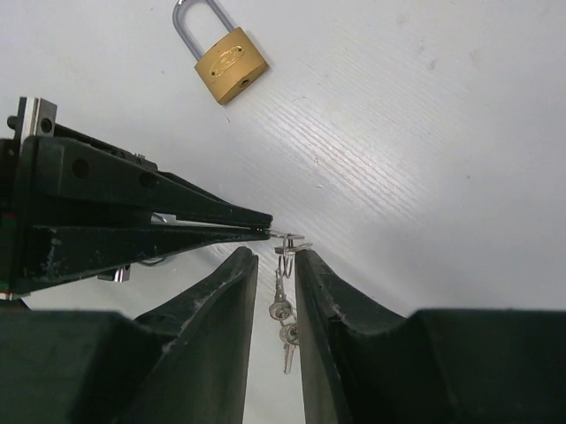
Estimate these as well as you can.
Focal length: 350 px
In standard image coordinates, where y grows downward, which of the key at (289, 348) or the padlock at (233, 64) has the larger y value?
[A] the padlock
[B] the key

[B]

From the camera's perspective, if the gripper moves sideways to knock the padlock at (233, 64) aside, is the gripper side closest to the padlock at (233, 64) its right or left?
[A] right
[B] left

[B]

